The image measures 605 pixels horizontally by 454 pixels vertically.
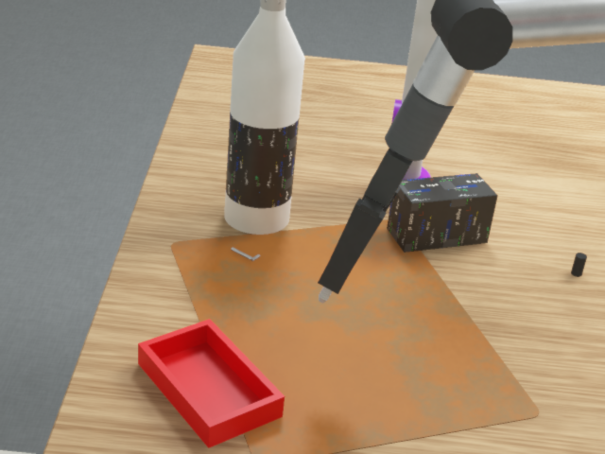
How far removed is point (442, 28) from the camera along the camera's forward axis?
0.886 metres

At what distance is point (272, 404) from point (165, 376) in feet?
0.374

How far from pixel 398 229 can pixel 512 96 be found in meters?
0.567

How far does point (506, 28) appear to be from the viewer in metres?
0.872

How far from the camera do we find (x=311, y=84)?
1759 mm

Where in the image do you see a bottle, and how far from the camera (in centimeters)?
[264,123], 125.1 centimeters

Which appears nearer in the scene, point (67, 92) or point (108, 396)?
point (108, 396)

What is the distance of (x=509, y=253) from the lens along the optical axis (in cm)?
135.5

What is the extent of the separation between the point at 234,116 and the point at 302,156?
281mm

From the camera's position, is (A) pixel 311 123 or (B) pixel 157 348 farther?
(A) pixel 311 123

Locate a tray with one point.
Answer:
(210, 382)

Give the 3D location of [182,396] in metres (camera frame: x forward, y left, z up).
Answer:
(1.020, 0.120, -0.170)

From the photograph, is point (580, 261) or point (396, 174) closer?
point (396, 174)

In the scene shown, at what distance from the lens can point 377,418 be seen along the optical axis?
1058 millimetres

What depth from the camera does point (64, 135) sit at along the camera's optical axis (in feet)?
10.033

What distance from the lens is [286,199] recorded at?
1.332m

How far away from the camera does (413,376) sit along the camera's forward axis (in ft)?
3.673

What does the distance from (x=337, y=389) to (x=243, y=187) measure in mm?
330

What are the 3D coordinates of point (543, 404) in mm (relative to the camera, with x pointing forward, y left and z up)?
(1102, -260, -192)
